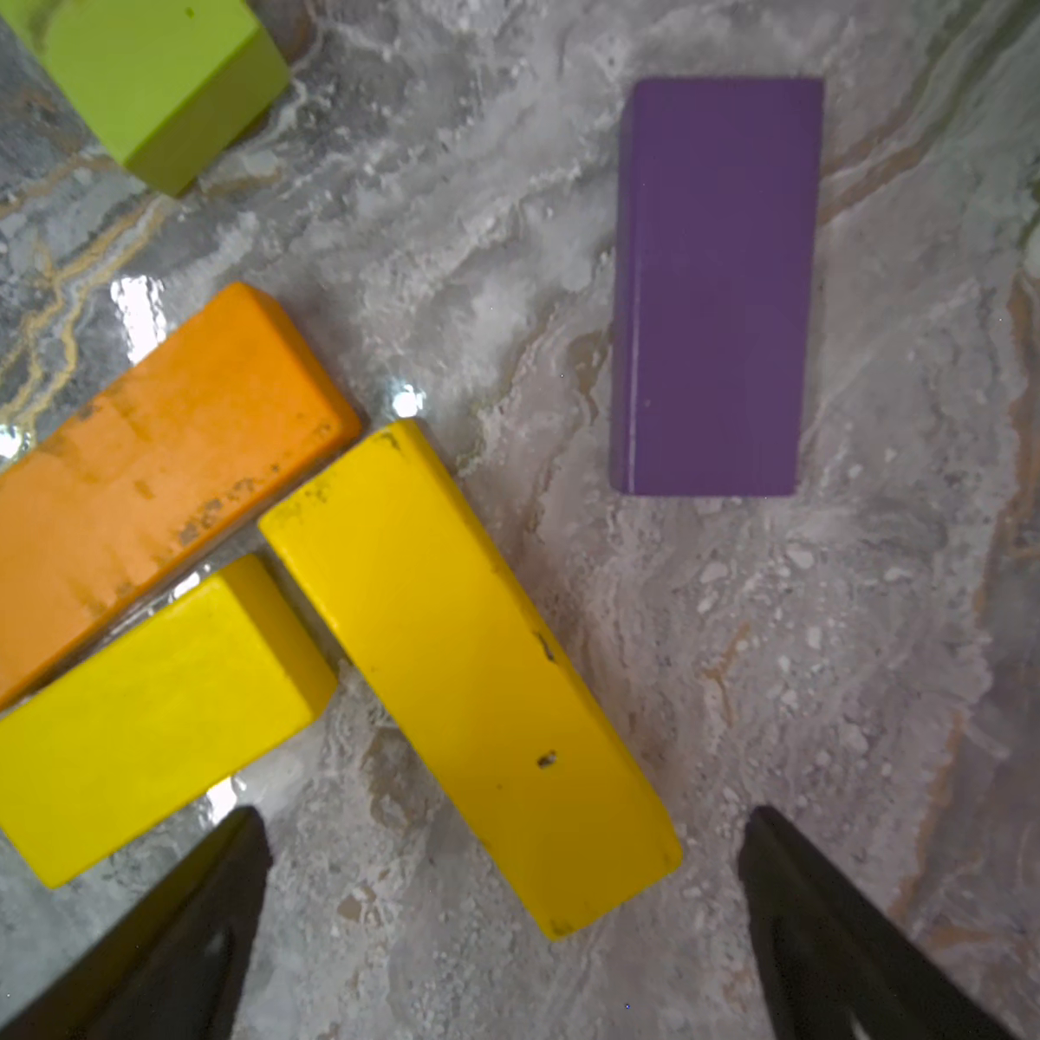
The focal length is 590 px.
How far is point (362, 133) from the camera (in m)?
0.103
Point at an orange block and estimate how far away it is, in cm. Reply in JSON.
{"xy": [106, 505], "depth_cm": 9.8}
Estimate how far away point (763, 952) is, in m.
0.089
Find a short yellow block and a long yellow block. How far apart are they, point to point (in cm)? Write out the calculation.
Short yellow block: pixel (142, 719), depth ~ 10.3 cm
Long yellow block: pixel (465, 674), depth ~ 10.2 cm
Difference across the image ~ 5.7 cm
Depth difference = 10.3 - 10.2 = 0.1 cm
Distance = sqrt(difference across the image**2 + depth difference**2) = sqrt(5.7**2 + 0.1**2) = 5.7 cm
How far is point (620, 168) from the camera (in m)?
0.100
